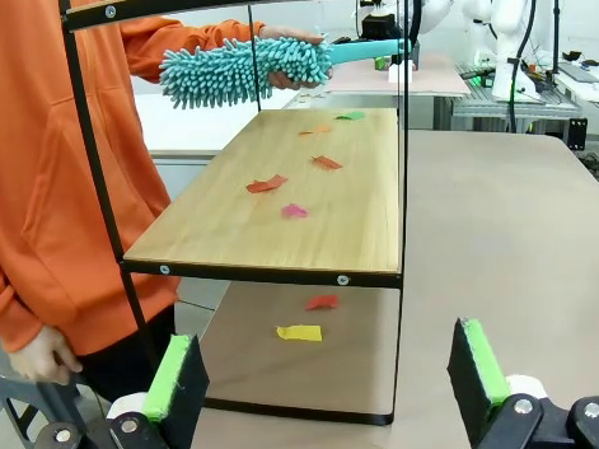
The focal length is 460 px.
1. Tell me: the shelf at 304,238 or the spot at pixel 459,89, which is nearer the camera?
shelf at 304,238
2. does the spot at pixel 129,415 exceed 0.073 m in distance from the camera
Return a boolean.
true
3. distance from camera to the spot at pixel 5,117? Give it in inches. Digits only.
15.1
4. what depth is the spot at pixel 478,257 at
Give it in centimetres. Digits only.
57.5
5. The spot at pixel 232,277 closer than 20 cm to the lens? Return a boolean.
false
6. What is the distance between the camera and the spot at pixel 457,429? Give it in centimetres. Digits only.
35.4
